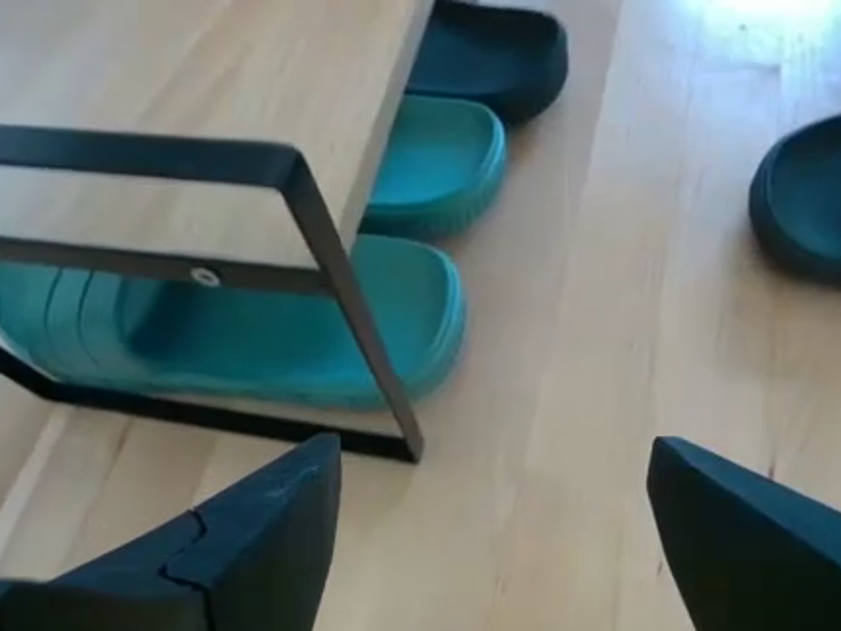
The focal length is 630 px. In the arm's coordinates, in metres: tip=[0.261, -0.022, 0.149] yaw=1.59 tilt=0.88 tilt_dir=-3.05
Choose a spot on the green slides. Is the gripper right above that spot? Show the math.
Green slides: at (244, 320)
Where the gripper would land: (492, 611)
Error right in the image ≈ -0.111 m
Error up in the image ≈ 0.128 m
Image right, in the arm's axes = (cos(yaw), sin(yaw)) = (cos(1.59), sin(1.59)) = (-0.019, 1.000)
Image up, in the arm's axes = (-sin(yaw), cos(yaw)) = (-1.000, -0.019)
Move = error right × image right + error up × image up = -0.111 × (-0.019, 1.000) + 0.128 × (-1.000, -0.019) = (-0.126, -0.113) m
New position = tip + move = (0.261, -0.022) + (-0.126, -0.113) = (0.135, -0.135) m
Length of the move = √((-0.126)² + (-0.113)²) = 0.169 m
Lined up (within 0.02 m)? 0.169 ≥ 0.02, so no
